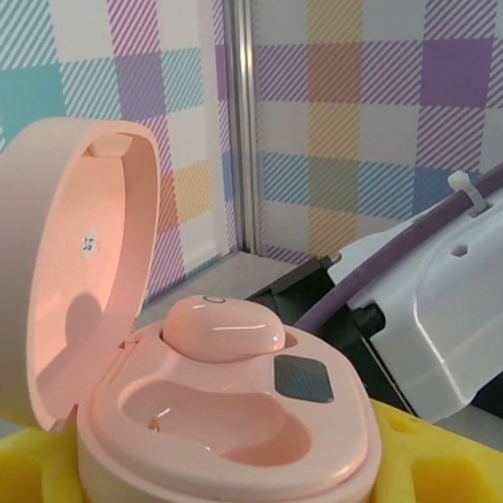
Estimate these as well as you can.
**From the camera's viewpoint, would 'go right of the pink earbud seen at <209, 329>' be a good hint for finding the lid?**
no

**If the lid were pushed straight toward the pink earbud seen at <209, 329>, which way would it move from the camera's view, right or left?**
right

**If one sentence says the pink charging case seen at <173, 467> is not left of centre and another says the pink charging case seen at <173, 467> is not right of centre, which sentence is correct, the second or the first?**
the second

